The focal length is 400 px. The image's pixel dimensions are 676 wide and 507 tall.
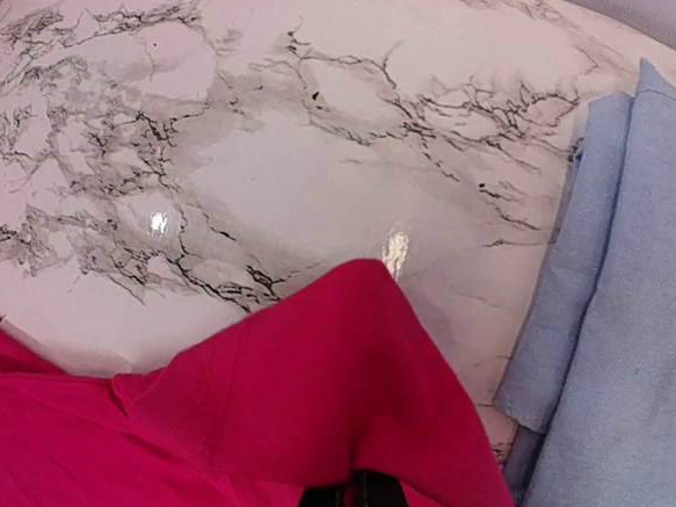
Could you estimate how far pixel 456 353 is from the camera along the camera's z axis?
151mm

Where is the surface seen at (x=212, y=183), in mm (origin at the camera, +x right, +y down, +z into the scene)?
(-58, -32, 177)

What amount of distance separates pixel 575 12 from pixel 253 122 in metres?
0.184

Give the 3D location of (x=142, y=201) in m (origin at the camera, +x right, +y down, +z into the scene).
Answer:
(-0.098, -0.026, 0.182)

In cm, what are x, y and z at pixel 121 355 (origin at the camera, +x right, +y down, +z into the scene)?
(-10.6, 5.0, 17.2)

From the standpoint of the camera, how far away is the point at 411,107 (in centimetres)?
16.8

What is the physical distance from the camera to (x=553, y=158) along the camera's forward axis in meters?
0.155

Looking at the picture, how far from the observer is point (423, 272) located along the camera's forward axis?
15.7cm

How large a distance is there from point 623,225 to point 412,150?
92 millimetres

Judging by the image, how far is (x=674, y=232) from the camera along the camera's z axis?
4.60 inches

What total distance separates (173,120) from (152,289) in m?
0.086

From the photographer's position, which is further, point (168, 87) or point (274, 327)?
point (168, 87)

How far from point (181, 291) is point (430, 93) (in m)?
0.144

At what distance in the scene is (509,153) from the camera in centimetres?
15.9

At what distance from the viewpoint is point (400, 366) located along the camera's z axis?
12.6cm

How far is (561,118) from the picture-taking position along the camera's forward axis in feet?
0.516

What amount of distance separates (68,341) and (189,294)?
0.083m

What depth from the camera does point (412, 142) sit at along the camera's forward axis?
16.6 centimetres

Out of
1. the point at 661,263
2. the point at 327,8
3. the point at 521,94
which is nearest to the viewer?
the point at 661,263

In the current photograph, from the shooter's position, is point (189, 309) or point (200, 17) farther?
point (200, 17)

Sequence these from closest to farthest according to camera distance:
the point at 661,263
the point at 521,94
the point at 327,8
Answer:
the point at 661,263 < the point at 521,94 < the point at 327,8

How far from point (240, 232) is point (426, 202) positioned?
8.0 centimetres

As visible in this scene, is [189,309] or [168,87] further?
[168,87]
